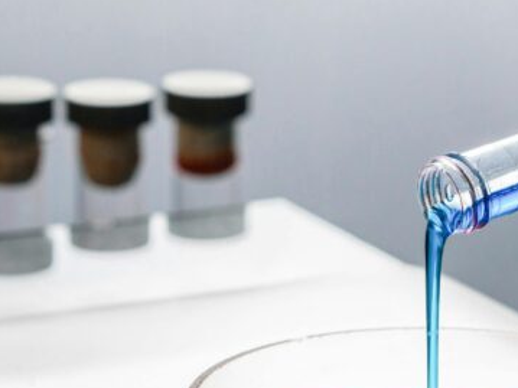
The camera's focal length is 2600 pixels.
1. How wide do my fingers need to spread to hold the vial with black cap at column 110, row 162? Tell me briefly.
Maybe 0.7 in.
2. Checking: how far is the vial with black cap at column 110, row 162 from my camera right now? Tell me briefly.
The camera is 26.2 in from the vial with black cap at column 110, row 162.
